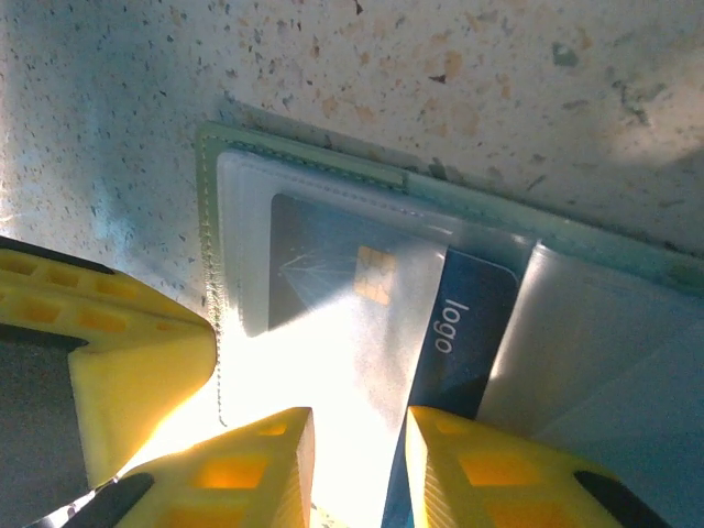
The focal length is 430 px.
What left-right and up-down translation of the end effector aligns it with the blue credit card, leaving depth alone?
20 mm to the right, 35 mm up.
